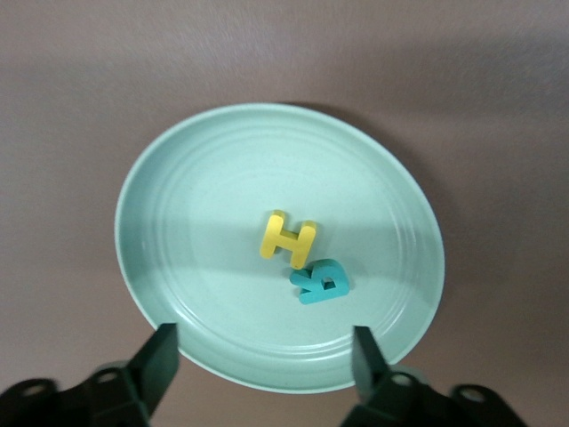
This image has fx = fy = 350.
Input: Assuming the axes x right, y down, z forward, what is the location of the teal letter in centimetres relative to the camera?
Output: [2.1, 4.1, 22.0]
